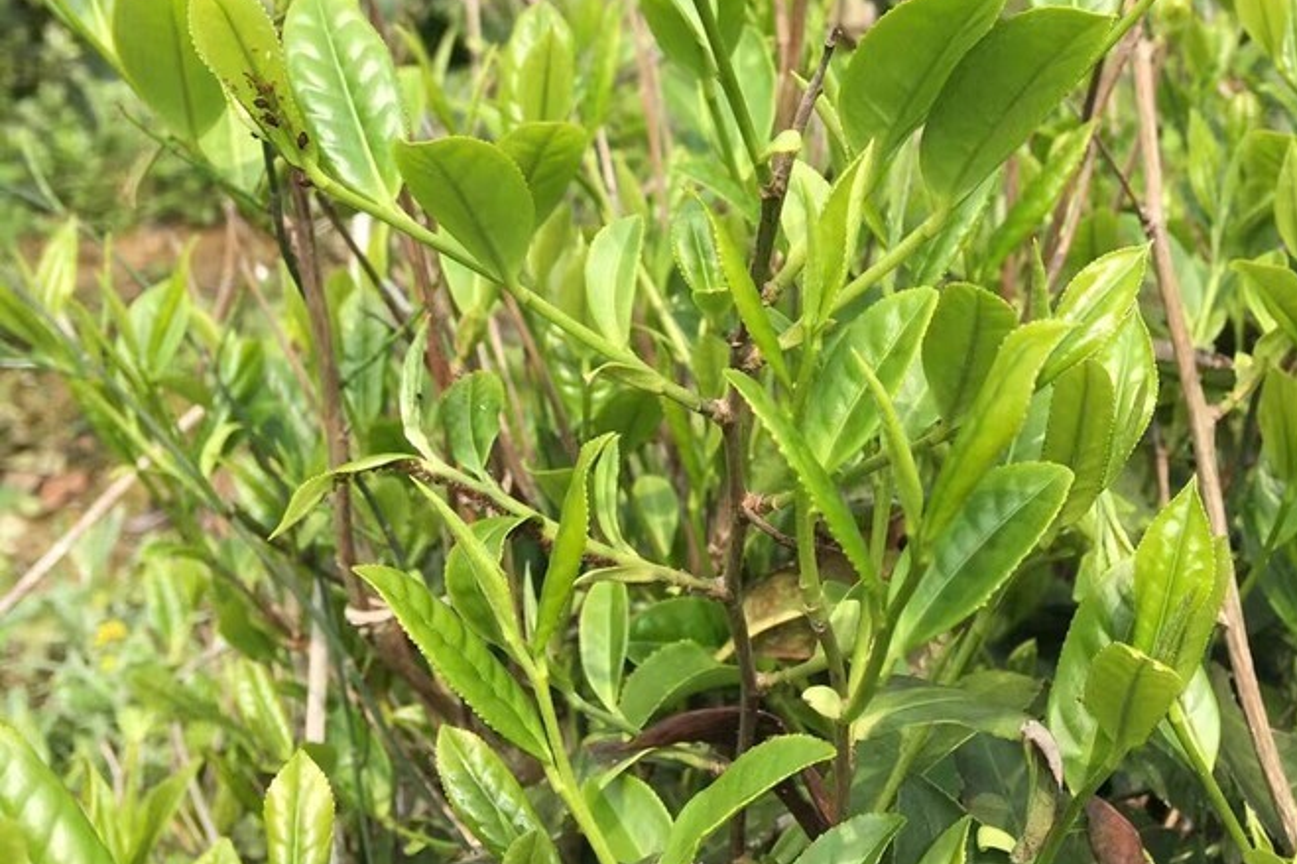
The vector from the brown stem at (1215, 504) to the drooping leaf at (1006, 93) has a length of 14.0 cm.
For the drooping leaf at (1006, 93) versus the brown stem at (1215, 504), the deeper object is the brown stem.
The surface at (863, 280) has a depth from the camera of 49.7 cm.
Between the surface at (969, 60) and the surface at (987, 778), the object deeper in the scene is the surface at (987, 778).
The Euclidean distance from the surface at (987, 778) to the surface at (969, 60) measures 19.8 cm.
